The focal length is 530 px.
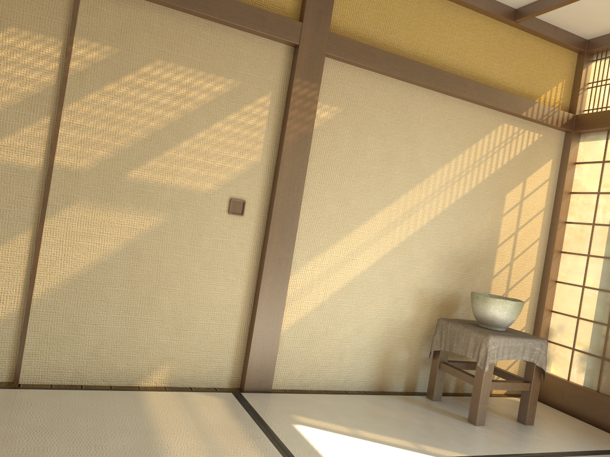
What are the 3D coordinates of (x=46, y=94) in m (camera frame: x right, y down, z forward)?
(-1.40, -0.73, 2.87)

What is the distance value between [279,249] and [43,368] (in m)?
1.50

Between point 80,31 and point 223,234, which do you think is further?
point 223,234

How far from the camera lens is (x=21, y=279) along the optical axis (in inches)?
113

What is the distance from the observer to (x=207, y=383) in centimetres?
332

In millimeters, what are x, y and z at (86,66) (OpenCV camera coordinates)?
(-1206, -893, 2918)

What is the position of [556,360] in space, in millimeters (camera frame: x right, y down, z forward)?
(2044, 1079, 4301)

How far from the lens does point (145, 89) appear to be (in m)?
3.05

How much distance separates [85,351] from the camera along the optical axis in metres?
3.01

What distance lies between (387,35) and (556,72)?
5.37ft

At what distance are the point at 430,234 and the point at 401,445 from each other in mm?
1624

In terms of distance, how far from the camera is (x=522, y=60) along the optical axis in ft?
13.7

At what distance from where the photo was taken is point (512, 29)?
13.5 feet

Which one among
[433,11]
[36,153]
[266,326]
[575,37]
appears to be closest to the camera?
[36,153]

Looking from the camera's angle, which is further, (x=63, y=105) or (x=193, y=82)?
(x=193, y=82)

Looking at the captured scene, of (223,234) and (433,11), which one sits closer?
(223,234)

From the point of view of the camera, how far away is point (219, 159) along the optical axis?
3.26m

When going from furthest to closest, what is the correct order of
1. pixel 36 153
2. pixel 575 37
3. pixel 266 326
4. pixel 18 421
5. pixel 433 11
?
pixel 575 37 → pixel 433 11 → pixel 266 326 → pixel 36 153 → pixel 18 421

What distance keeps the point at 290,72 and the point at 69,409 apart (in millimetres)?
2326

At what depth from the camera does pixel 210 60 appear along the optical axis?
3192 millimetres

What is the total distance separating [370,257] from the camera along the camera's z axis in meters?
3.74

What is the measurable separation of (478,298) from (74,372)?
2.60m

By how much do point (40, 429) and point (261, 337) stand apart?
4.47 ft
